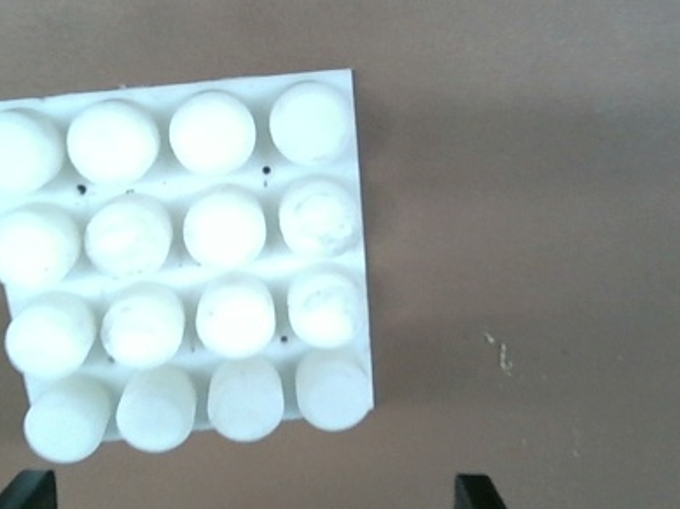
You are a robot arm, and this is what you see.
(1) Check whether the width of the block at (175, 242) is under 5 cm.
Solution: nope
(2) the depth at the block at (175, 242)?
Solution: approx. 23.8 cm
